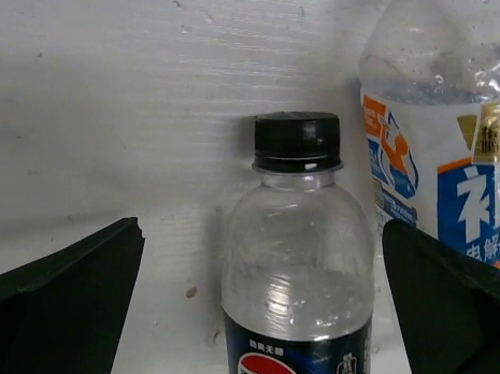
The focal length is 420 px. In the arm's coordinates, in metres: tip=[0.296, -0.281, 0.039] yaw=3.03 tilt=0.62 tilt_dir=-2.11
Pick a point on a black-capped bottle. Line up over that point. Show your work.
Black-capped bottle: pixel (298, 326)
Going straight down, the gripper lands at: (260, 227)
Error right in the image ≈ 0.006 m
Error up in the image ≈ -0.026 m
Image right, in the arm's axes = (cos(yaw), sin(yaw)) = (cos(3.03), sin(3.03)) = (-0.994, 0.111)
Image up, in the arm's axes = (-sin(yaw), cos(yaw)) = (-0.111, -0.994)
Move = error right × image right + error up × image up = 0.006 × (-0.994, 0.111) + (-0.026) × (-0.111, -0.994) = (-0.003, 0.027) m
Target = tip + move = (0.296, -0.281) + (-0.003, 0.027) = (0.293, -0.254) m
Distance to move = √((-0.003)² + 0.027²) = 0.027 m
Lined up already (within 0.02 m)? 0.027 ≥ 0.02, so no
